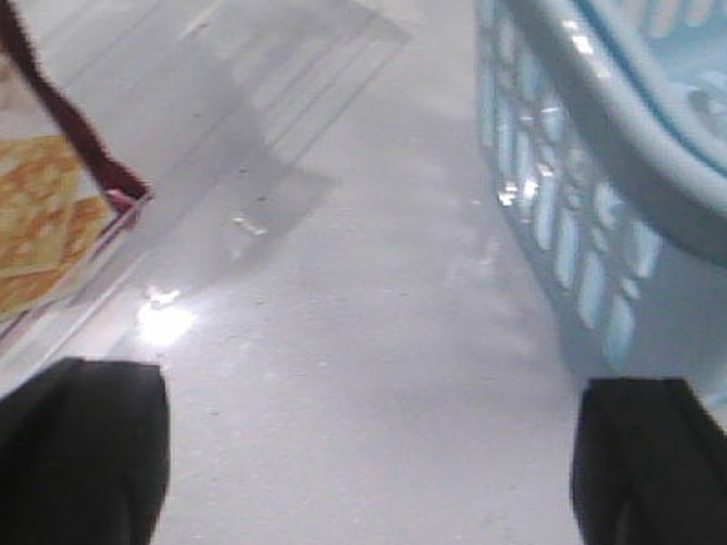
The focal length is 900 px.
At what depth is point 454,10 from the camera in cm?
47.7

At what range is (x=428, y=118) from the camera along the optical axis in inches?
17.27

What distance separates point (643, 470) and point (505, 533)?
0.26m

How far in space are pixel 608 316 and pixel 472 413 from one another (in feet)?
0.24

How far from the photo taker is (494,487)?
0.34 metres

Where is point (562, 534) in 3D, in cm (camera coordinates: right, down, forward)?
(7.2, 9.5, 33.3)

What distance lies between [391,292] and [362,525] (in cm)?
9.9

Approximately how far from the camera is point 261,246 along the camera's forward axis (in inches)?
15.92

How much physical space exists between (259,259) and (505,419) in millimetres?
128

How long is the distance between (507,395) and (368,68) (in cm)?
19.0

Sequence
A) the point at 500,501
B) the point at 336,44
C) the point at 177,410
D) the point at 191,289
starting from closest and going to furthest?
the point at 500,501 < the point at 177,410 < the point at 191,289 < the point at 336,44

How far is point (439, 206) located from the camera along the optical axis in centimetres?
41.1

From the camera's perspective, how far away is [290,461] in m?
0.35

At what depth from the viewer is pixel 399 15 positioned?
476mm

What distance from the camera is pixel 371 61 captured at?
0.46 meters

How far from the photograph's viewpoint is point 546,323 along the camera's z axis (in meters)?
0.38

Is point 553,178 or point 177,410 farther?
point 177,410

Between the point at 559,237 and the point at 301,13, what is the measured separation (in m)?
0.22

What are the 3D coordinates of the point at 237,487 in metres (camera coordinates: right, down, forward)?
(-0.048, 0.081, 0.348)

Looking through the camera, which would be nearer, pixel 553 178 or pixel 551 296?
pixel 553 178

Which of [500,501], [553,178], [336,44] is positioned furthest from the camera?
[336,44]

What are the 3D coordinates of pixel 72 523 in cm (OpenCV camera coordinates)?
(-2.6, 2.3, 8.5)

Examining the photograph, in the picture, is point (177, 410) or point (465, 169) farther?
point (465, 169)
